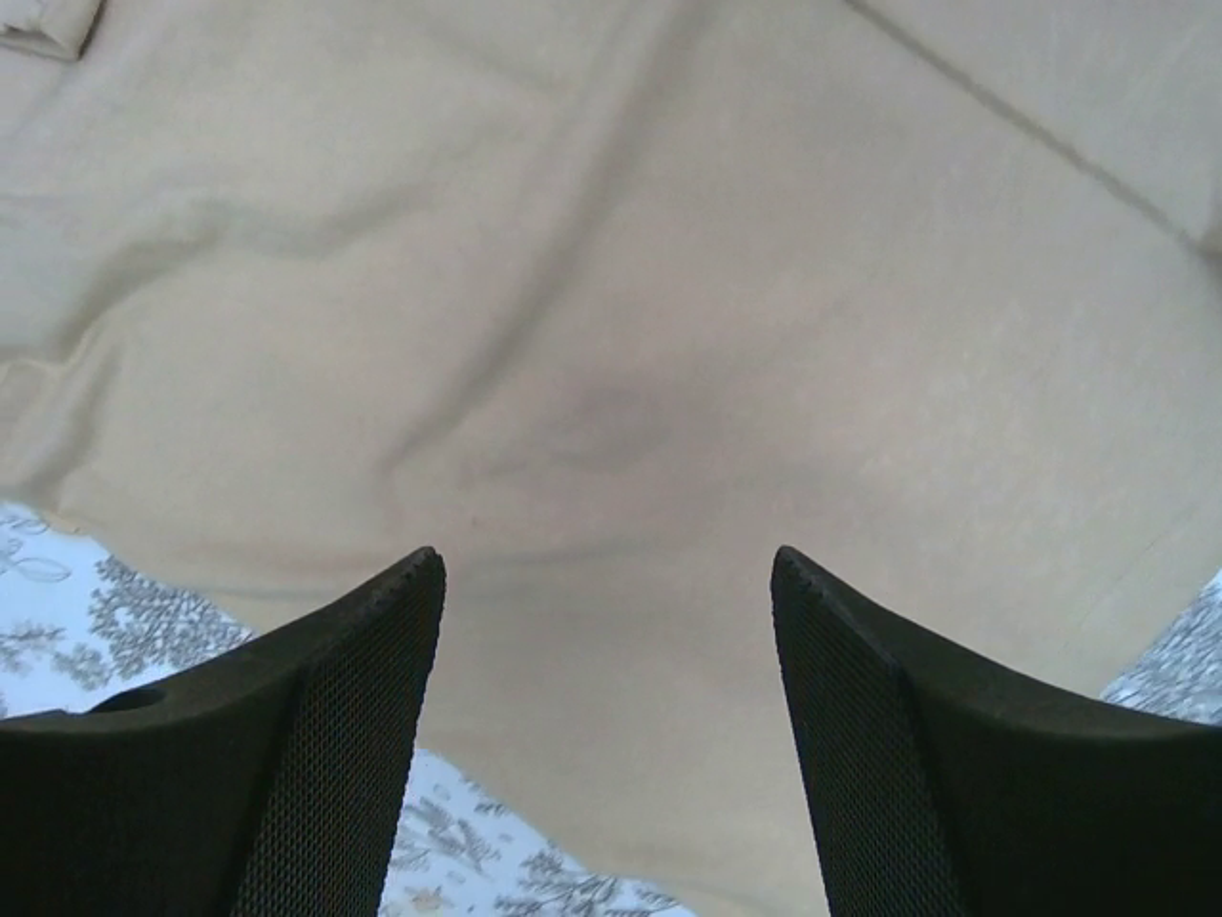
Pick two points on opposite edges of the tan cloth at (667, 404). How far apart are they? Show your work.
Real size ≈ 37.5 cm
Edges: (97, 46), (1106, 680)
Size in the image = √((1106 - 97)² + (680 - 46)²) = 1192 px
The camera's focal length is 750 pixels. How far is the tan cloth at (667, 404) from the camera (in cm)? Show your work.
Depth = focal length · real size / size in the image = 750 · 37.5 / 1192 = 23.6 cm
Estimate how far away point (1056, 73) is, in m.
0.21
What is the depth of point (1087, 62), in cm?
20.7
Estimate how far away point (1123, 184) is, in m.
0.21
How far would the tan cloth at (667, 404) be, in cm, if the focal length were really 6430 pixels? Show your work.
Depth = focal length · real size / size in the image = 6430 · 37.5 / 1192 = 202.3 cm
